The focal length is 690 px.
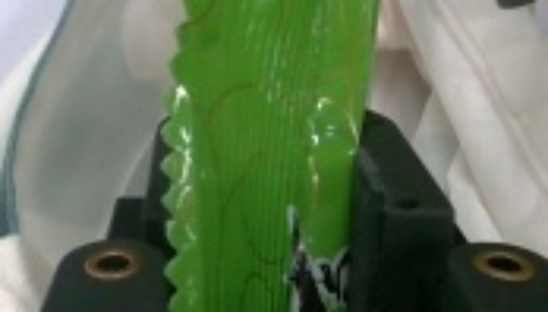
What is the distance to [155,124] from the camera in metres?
0.317

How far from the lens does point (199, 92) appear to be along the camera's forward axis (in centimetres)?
7.9

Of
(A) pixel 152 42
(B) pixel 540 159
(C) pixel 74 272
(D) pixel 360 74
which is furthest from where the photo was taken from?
(A) pixel 152 42

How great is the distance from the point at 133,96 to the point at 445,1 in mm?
142

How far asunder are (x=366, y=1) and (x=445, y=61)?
0.706 ft

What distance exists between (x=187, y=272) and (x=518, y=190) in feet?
0.750

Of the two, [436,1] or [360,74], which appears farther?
[436,1]

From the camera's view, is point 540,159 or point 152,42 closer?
point 540,159

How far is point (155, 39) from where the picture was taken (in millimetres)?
312

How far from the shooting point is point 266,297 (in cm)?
8.7

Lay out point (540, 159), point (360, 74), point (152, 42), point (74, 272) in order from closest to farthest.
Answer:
point (74, 272) → point (360, 74) → point (540, 159) → point (152, 42)

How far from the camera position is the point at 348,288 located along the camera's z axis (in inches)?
3.68

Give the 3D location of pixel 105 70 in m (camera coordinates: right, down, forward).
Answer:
(-0.073, -0.037, 0.293)

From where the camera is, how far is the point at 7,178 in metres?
0.178

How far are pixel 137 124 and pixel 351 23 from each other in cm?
22.7

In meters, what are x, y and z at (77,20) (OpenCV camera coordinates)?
(-0.065, -0.044, 0.221)

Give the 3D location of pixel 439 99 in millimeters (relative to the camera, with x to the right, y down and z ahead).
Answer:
(76, -26, 326)

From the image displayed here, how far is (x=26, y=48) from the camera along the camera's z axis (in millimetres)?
356

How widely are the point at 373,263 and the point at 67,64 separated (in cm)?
17.3

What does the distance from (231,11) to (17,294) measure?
107 millimetres

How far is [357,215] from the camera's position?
9.1cm

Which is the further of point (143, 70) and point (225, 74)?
point (143, 70)

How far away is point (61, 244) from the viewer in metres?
0.261
